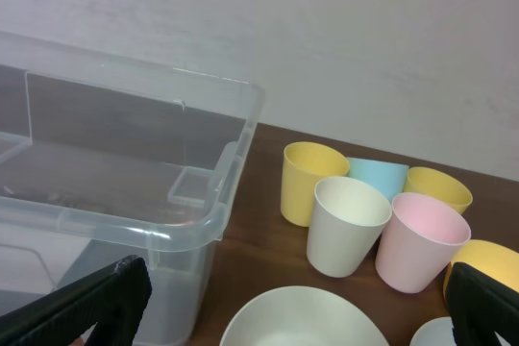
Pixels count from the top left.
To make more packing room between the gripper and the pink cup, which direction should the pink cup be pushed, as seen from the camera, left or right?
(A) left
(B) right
(B) right
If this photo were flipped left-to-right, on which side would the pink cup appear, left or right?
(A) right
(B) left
(B) left
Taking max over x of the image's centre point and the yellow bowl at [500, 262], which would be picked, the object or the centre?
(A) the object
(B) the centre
(A) the object
